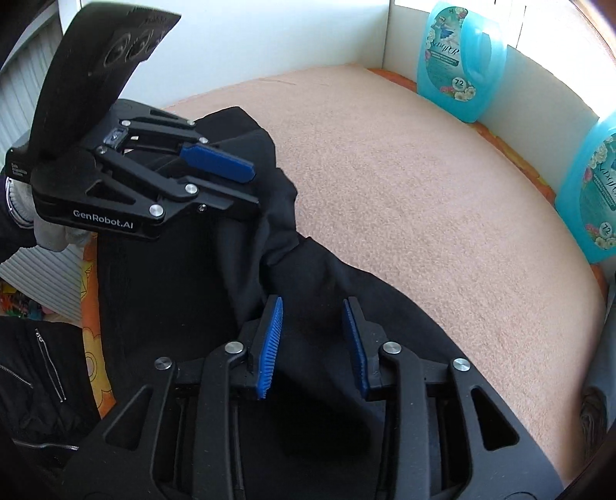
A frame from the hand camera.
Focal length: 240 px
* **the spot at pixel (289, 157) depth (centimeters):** 22.4
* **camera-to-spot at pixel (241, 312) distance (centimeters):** 12.4
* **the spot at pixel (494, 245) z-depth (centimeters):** 17.0
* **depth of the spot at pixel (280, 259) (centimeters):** 15.1
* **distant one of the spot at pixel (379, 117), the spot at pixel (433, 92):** spot at pixel (433, 92)
